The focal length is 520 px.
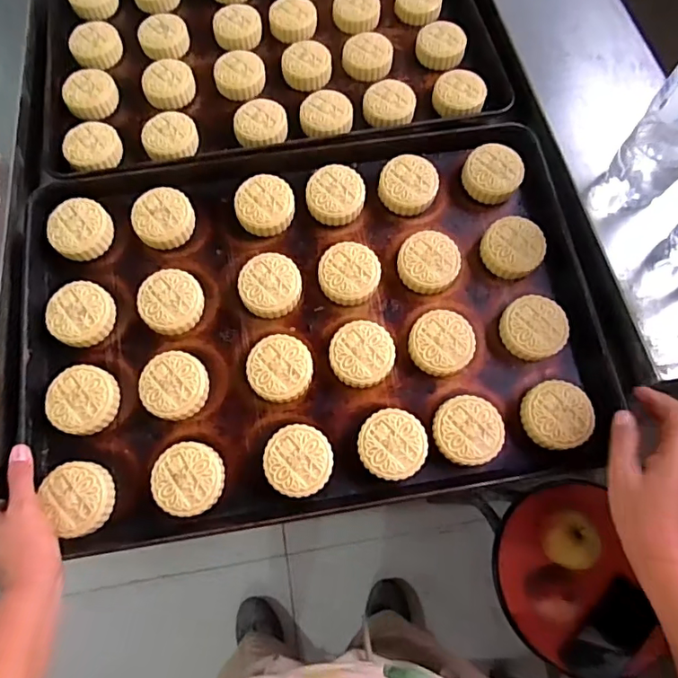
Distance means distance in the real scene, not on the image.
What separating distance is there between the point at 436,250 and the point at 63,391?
0.41m

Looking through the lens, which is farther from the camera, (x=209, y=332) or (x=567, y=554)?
(x=567, y=554)

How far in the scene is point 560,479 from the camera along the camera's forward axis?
2.879 ft

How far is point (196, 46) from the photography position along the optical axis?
0.73 meters

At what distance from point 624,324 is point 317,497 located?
0.36m

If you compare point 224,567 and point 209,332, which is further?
point 224,567

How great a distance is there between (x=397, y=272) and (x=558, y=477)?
526mm

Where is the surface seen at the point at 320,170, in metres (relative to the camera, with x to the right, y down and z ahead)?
(-0.022, -0.197, 0.596)

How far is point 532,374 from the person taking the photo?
56.5 centimetres

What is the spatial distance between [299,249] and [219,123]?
0.766 ft

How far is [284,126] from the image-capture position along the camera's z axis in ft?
2.14

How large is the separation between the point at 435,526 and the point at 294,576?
363 mm

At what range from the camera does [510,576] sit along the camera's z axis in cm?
86.6

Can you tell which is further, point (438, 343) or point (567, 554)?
point (567, 554)

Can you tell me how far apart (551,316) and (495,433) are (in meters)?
0.14

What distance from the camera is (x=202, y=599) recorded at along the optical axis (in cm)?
121.5

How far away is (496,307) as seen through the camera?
0.59 m

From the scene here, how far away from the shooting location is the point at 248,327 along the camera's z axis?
0.57 meters

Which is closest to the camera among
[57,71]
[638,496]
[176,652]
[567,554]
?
[638,496]

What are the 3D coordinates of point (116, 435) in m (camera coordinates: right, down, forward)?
(-0.232, 0.099, 0.547)

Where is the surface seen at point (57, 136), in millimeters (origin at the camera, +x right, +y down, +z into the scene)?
(-360, -259, 646)

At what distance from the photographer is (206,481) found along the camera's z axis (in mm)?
506

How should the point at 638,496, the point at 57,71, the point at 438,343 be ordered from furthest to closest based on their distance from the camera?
the point at 57,71
the point at 438,343
the point at 638,496
